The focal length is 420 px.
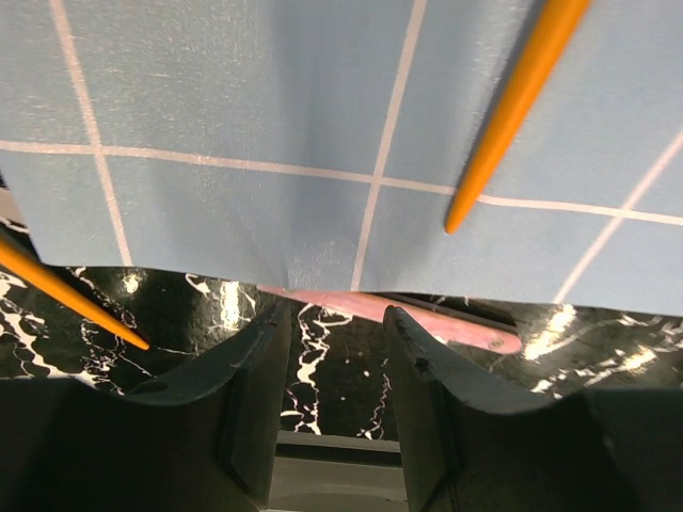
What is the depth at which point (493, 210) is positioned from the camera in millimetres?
136

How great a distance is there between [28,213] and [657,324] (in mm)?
250

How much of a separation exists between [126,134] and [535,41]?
11.1 centimetres

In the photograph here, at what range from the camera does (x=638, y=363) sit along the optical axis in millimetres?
201

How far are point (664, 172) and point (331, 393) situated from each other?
0.178 metres

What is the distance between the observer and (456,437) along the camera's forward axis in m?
0.066

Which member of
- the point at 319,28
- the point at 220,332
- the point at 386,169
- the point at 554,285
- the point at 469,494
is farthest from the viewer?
the point at 220,332

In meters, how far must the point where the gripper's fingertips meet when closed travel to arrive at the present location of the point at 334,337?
0.046

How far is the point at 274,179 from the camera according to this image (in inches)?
5.11

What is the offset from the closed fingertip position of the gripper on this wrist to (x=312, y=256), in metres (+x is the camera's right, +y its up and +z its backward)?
(-0.009, 0.021, -0.003)

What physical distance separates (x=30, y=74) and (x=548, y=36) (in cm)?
12.9

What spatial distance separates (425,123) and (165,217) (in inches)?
3.54

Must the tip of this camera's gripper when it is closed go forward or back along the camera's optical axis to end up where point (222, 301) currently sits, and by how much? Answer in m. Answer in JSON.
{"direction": "forward", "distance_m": 0.026}

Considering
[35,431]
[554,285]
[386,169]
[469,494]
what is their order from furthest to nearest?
[554,285], [386,169], [469,494], [35,431]

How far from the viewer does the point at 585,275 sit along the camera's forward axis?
157 millimetres

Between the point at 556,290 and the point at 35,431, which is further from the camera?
the point at 556,290

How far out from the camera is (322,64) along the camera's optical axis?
10.5cm

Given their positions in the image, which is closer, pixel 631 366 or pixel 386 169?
pixel 386 169

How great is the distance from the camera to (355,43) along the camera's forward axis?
10.1 centimetres

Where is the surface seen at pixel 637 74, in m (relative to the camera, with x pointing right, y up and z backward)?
(0.075, 0.047, -0.104)

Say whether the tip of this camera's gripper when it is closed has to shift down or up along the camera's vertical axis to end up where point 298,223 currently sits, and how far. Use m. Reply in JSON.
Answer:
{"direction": "up", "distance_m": 0.032}

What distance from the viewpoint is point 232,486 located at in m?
0.079

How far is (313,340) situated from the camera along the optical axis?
19.4 cm

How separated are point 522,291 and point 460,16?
106mm

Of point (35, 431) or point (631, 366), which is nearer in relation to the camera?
point (35, 431)

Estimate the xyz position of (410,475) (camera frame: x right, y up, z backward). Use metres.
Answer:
(0.018, -0.056, -0.108)

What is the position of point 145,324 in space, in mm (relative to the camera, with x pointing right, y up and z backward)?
(-90, -30, -188)
